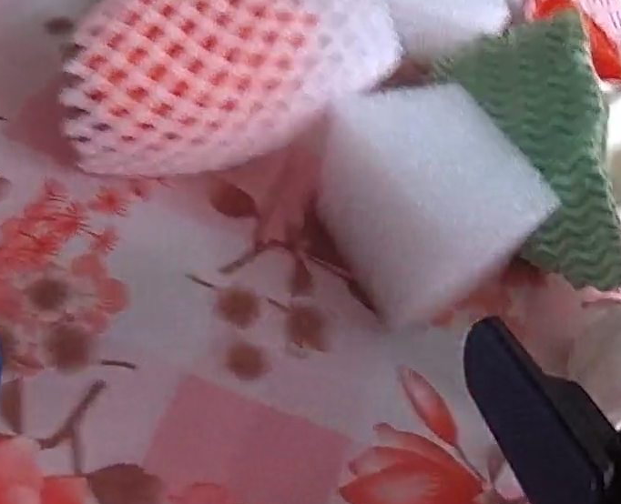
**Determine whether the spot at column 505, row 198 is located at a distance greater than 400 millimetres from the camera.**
no

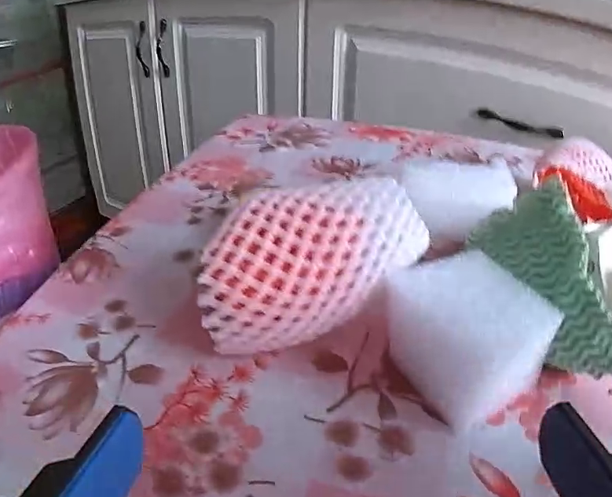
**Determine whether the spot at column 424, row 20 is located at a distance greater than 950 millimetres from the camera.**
no

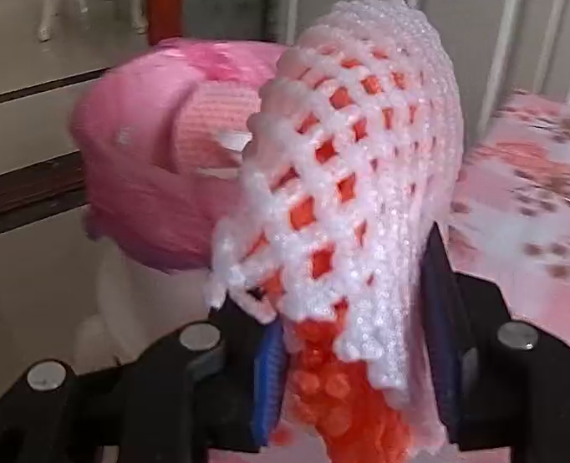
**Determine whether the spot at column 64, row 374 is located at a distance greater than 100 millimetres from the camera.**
no

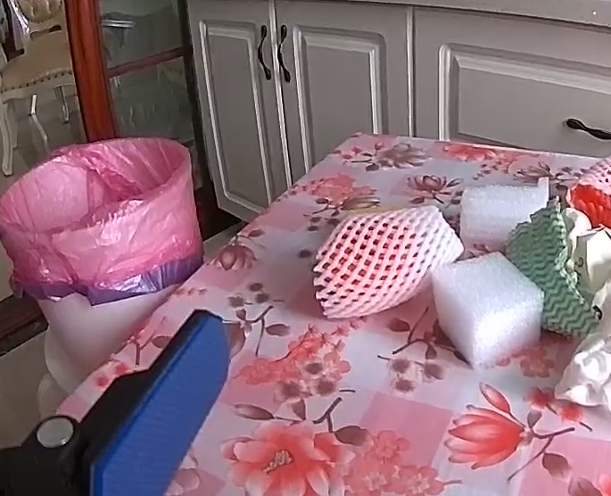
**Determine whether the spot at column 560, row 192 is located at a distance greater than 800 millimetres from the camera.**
no

